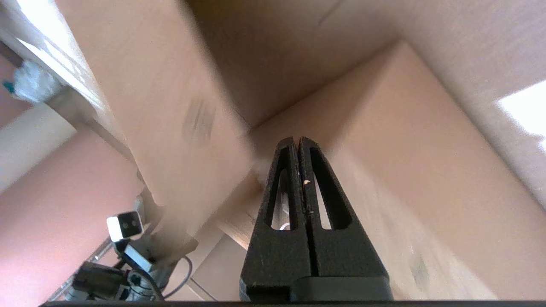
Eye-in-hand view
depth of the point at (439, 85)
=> Around 18.5 centimeters.
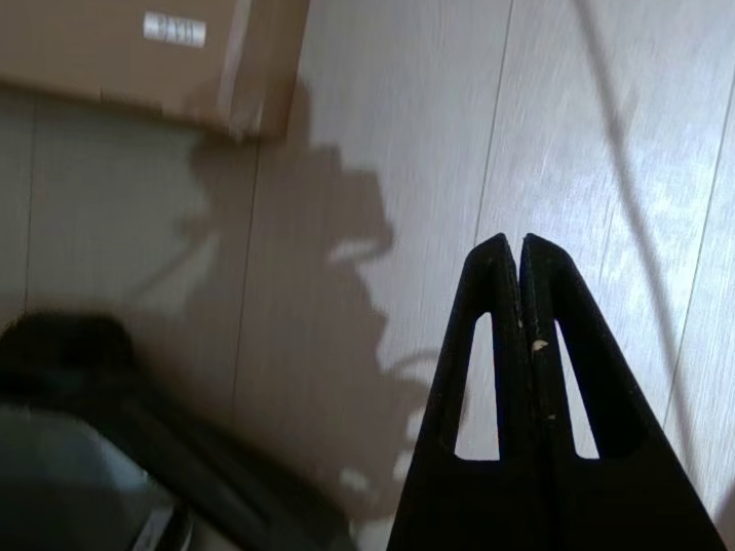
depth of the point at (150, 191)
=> Around 63.0 centimeters.
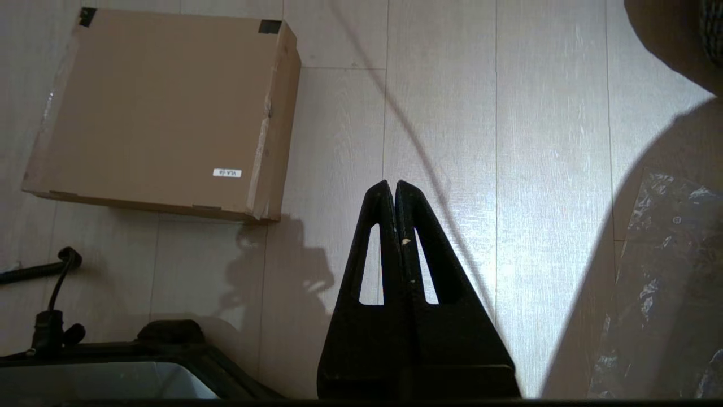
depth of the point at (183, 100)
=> Around 53.4 centimeters.
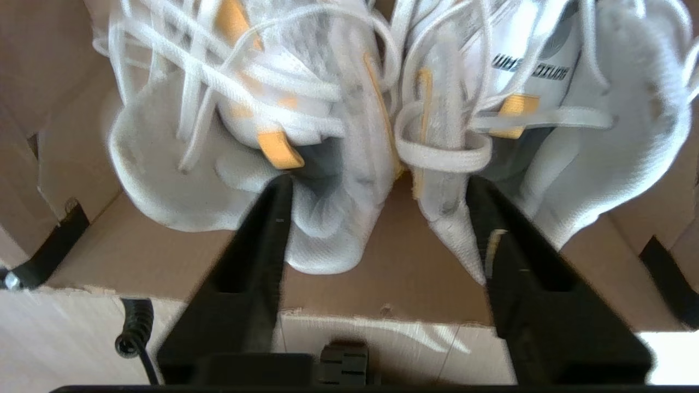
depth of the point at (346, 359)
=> Around 38.8 centimeters.
